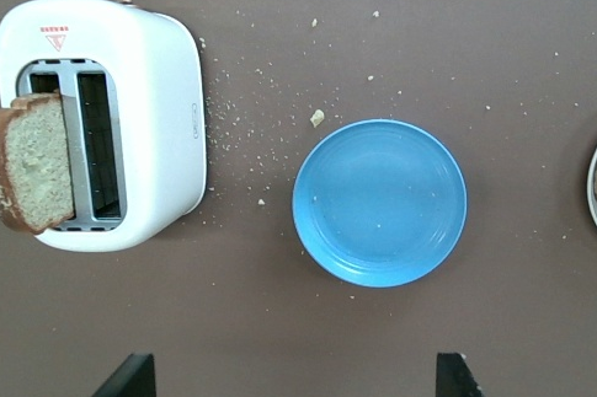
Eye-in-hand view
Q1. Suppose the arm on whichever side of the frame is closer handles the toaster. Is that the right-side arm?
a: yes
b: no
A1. b

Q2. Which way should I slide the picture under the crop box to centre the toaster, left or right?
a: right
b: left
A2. a

